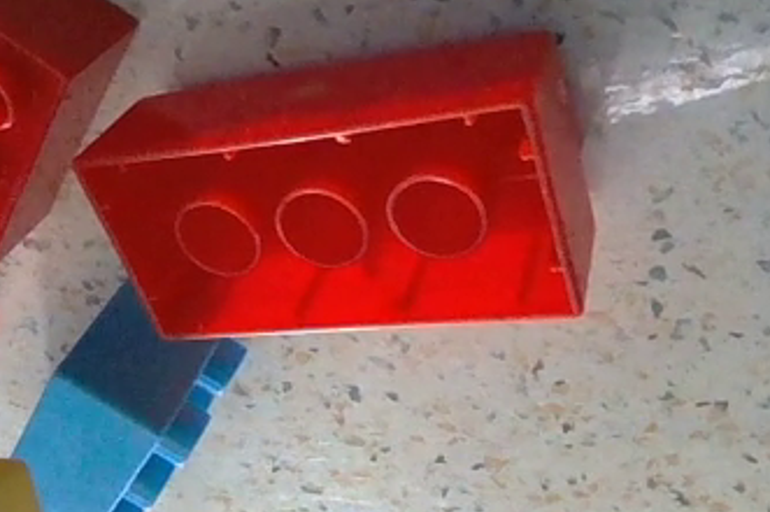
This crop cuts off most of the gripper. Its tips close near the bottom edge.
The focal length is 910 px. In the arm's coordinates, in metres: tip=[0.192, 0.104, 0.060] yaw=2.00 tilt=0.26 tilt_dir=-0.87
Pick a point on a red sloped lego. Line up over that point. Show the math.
Red sloped lego: pixel (398, 189)
Going straight down, the gripper lands at: (490, 317)
Gap right in the picture ≈ -0.013 m
Gap up in the picture ≈ 0.018 m
Picture right, in the arm's axes = (cos(yaw), sin(yaw)) = (cos(2.00), sin(2.00)) = (-0.416, 0.909)
Picture up, in the arm's axes = (-sin(yaw), cos(yaw)) = (-0.909, -0.416)
Move = gap right × picture right + gap up × picture up = -0.013 × (-0.416, 0.909) + 0.018 × (-0.909, -0.416) = (-0.011, -0.019) m
New position = tip + move = (0.192, 0.104) + (-0.011, -0.019) = (0.181, 0.085) m
Distance to move = √((-0.011)² + (-0.019)²) = 0.022 m
Lined up before moving (within 0.02 m)? 0.022 ≥ 0.02, so no
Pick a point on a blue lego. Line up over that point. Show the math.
Blue lego: pixel (119, 417)
Going straight down, the gripper lands at: (490, 317)
Gap right in the picture ≈ -0.055 m
Gap up in the picture ≈ -0.024 m
Picture right, in the arm's axes = (cos(yaw), sin(yaw)) = (cos(2.00), sin(2.00)) = (-0.416, 0.909)
Picture up, in the arm's axes = (-sin(yaw), cos(yaw)) = (-0.909, -0.416)
Move = gap right × picture right + gap up × picture up = -0.055 × (-0.416, 0.909) + (-0.024) × (-0.909, -0.416) = (0.045, -0.040) m
New position = tip + move = (0.192, 0.104) + (0.045, -0.040) = (0.237, 0.064) m
Distance to move = √(0.045² + (-0.040)²) = 0.060 m
Lined up before moving (within 0.02 m)? 0.060 ≥ 0.02, so no
